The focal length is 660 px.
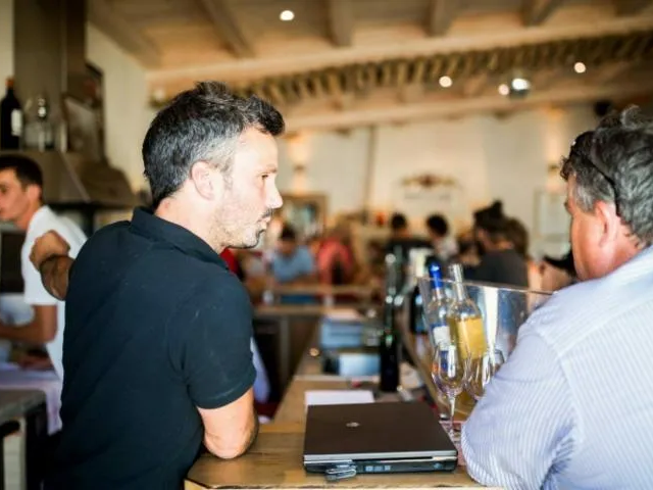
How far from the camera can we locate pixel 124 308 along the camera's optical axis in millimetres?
1236

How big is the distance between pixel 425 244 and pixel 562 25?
2292mm

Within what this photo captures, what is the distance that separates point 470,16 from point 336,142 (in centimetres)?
562

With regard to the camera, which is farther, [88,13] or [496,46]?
[496,46]

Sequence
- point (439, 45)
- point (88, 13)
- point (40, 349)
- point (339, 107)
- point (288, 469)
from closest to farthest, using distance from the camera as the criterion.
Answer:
point (288, 469), point (40, 349), point (88, 13), point (439, 45), point (339, 107)

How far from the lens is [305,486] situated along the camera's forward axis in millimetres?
1228

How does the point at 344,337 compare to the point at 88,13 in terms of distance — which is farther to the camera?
the point at 88,13

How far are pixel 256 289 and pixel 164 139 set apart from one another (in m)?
5.12

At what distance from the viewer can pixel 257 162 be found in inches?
54.0

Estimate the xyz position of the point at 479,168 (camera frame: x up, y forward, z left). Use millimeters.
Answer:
(1249, 10725, -2507)

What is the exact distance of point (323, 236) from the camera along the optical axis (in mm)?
10214

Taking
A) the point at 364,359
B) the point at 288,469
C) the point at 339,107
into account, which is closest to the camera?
the point at 288,469

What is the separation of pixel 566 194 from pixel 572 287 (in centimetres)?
25

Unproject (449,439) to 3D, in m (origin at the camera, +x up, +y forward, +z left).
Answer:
(-0.40, 1.34, -0.25)

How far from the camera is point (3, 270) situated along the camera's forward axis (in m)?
3.46

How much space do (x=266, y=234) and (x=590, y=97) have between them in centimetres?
533

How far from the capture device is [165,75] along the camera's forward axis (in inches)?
243

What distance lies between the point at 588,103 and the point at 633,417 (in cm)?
1039

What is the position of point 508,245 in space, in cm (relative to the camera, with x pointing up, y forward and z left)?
(0, 433, -121)

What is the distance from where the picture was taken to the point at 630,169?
1121 mm

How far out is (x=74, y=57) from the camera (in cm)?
417

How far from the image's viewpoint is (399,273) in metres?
4.37

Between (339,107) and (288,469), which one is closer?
(288,469)
